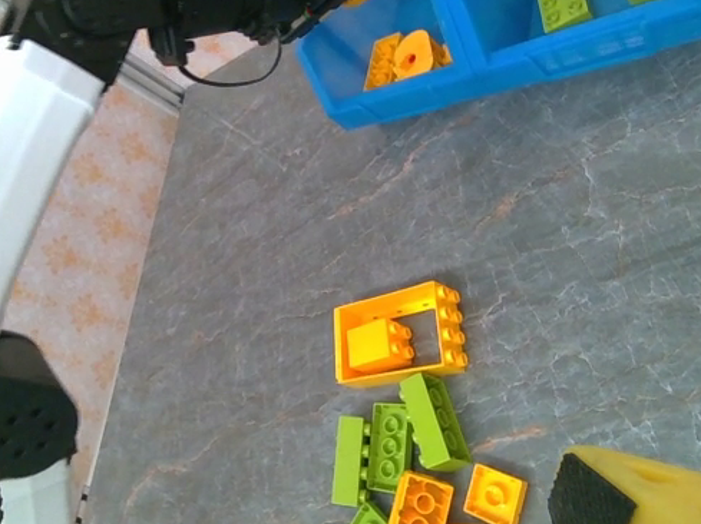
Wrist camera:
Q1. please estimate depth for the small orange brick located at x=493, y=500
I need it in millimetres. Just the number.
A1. 355

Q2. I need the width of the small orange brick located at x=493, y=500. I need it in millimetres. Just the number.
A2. 34

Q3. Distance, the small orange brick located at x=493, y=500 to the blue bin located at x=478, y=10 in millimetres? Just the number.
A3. 341

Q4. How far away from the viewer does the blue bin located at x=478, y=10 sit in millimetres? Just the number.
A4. 407

